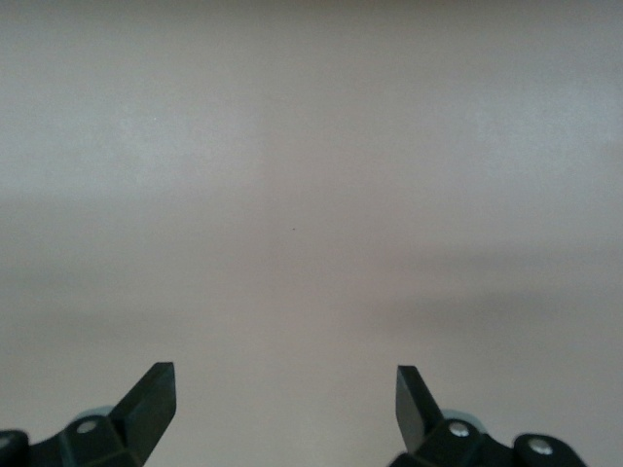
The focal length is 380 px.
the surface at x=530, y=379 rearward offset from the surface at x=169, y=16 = 75 millimetres
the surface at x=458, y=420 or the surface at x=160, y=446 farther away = the surface at x=160, y=446
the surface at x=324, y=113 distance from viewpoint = 514 millimetres
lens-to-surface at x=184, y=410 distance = 583 millimetres
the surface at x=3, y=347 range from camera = 568 millimetres
